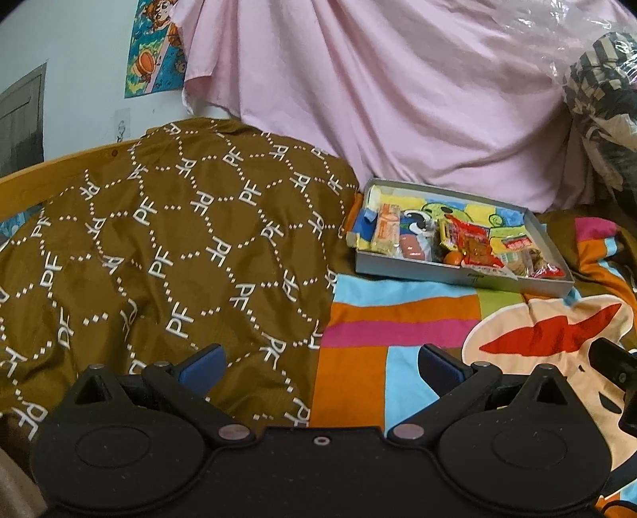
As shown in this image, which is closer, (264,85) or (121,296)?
(121,296)

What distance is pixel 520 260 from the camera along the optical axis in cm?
36.2

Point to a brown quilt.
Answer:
(159, 247)

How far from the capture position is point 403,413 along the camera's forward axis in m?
0.272

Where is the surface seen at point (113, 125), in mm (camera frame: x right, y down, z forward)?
(-588, -422, 607)

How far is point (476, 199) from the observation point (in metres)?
0.545

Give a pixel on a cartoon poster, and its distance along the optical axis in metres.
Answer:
[153,48], 0.506 metres

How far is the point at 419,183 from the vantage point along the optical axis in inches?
22.07

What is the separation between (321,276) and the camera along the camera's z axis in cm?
39.0

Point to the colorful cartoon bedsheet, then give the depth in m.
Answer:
[398,319], 0.359 m

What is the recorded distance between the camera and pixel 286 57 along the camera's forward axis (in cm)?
46.2

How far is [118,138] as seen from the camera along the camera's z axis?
24.61 inches

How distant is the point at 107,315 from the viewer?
20.1cm

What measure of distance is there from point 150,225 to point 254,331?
18.4 cm

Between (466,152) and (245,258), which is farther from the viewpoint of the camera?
(466,152)

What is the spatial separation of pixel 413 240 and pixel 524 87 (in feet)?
1.610

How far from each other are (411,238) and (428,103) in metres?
0.297

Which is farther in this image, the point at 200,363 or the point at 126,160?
the point at 126,160

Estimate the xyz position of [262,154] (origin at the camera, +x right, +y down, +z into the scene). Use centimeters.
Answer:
(-9.3, -18.9, 43.5)

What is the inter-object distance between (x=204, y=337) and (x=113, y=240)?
5.92 inches
